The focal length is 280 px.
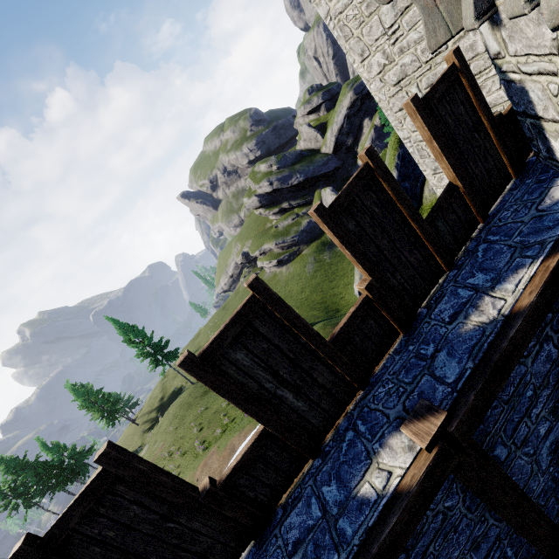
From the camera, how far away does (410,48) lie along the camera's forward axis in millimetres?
6098

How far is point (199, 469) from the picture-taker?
22031 mm

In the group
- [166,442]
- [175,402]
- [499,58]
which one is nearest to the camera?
[499,58]

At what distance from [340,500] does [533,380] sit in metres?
2.57

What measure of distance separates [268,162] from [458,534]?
171 feet

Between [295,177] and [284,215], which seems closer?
[295,177]

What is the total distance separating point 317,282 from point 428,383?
39339 millimetres

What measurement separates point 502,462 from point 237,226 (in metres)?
76.8

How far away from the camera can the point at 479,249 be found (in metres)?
3.78

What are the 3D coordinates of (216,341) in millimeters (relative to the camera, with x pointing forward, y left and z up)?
(2807, 636, -627)

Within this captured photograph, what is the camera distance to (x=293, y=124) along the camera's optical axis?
69.1 meters

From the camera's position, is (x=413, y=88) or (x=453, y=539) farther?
(x=413, y=88)

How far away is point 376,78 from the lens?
23.4ft

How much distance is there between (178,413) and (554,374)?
132 feet

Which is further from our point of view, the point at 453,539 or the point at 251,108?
the point at 251,108

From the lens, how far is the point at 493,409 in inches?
118

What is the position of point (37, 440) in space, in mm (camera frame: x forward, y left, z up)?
(38844, 33685, -22396)

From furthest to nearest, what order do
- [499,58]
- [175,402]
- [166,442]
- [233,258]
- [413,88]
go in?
1. [233,258]
2. [175,402]
3. [166,442]
4. [413,88]
5. [499,58]

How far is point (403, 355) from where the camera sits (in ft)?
11.4

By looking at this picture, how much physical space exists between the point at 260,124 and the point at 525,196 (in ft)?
250

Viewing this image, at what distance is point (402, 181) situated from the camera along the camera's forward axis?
10844mm

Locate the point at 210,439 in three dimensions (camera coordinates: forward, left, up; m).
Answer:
(25.75, 6.32, -14.77)

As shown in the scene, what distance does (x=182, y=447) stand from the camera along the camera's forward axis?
94.9 ft
